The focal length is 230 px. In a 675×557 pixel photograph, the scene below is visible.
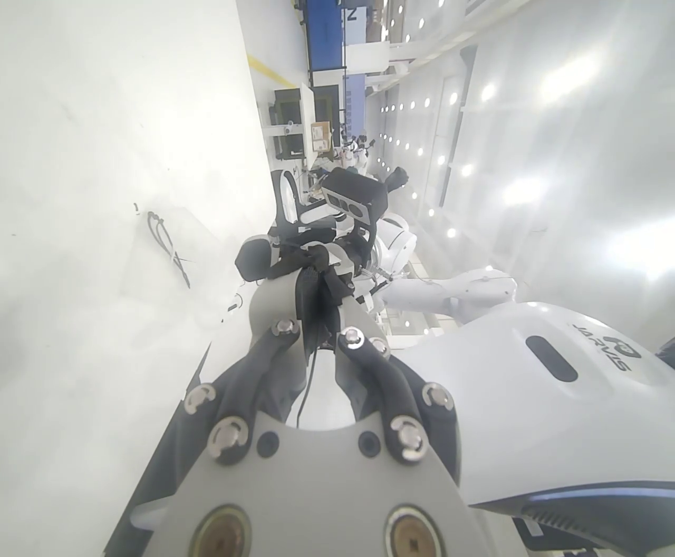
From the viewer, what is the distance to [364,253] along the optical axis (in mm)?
294

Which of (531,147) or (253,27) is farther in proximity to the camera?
(531,147)

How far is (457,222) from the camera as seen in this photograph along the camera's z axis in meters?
5.038

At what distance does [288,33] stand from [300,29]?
1.000m

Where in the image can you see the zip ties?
(168, 245)

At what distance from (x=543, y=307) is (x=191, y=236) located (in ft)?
1.786

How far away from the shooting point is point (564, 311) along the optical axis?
0.356 m

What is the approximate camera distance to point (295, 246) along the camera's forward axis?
0.277m

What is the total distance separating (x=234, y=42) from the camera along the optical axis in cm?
47.3

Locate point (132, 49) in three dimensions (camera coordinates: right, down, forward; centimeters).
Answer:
(-19.8, -23.3, 24.2)

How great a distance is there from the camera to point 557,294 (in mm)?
3644

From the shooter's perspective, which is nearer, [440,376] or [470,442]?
[470,442]

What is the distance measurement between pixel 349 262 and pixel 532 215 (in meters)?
4.977

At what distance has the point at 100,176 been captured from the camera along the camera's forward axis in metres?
0.207

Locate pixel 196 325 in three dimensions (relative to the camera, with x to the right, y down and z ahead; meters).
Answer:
(-0.180, 0.069, 0.331)

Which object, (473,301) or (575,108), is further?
(575,108)

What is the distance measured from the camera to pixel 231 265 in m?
0.440

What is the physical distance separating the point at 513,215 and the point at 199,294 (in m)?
5.193
